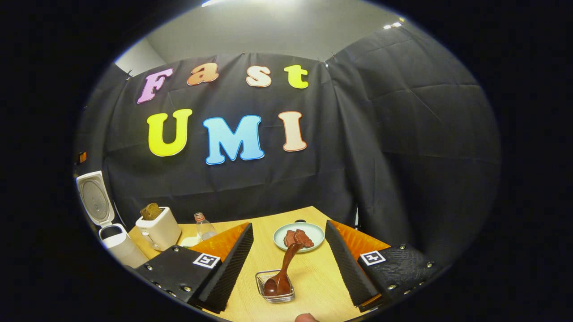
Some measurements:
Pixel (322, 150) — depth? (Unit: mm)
It's 1035 millimeters away.
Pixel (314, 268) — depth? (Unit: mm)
It's 320 millimeters away.
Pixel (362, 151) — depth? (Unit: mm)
It's 888 millimeters away.
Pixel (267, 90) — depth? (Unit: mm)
It's 925 millimeters away.
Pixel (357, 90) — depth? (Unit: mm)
It's 873 millimeters away.
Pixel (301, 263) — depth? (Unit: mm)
It's 354 millimeters away.
